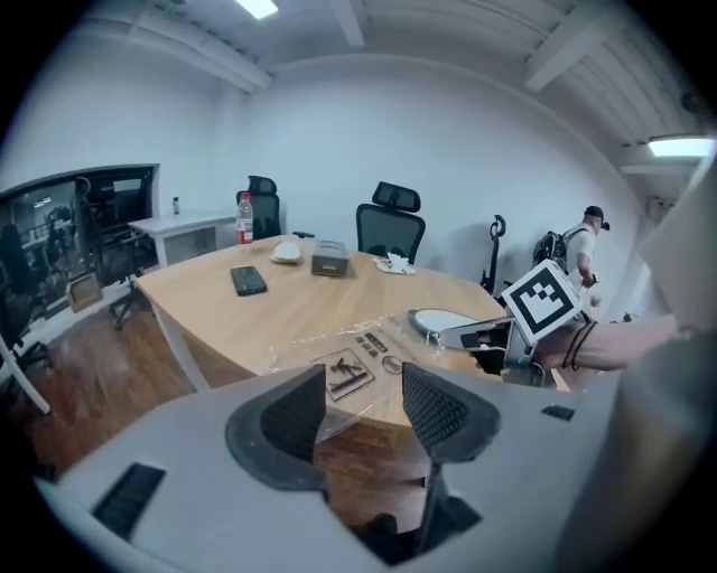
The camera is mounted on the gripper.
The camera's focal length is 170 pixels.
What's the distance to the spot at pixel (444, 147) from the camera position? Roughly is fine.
It's about 47 inches away.
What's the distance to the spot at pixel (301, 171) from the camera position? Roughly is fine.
It's about 61 inches away.
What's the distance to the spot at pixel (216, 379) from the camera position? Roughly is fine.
It's about 9 inches away.
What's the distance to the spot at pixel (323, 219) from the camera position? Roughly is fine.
It's about 67 inches away.
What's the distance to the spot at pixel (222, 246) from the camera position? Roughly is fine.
It's about 76 inches away.
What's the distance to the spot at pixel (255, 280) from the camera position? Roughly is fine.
It's about 16 inches away.
